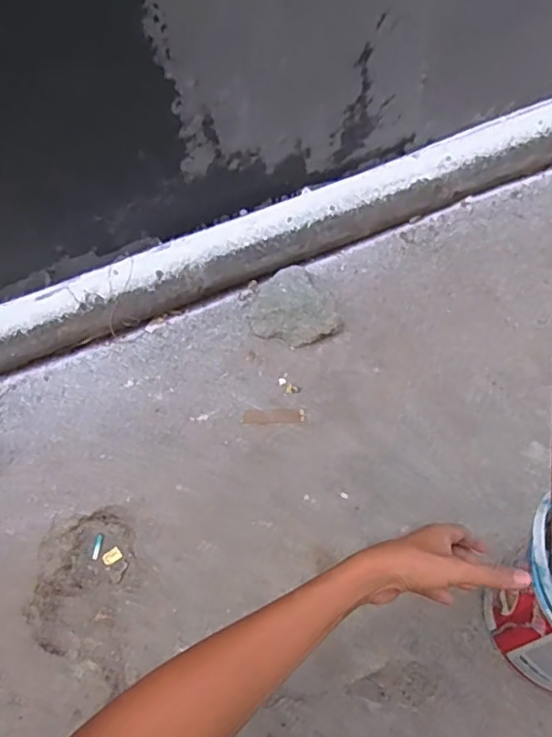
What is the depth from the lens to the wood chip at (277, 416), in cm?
80.4
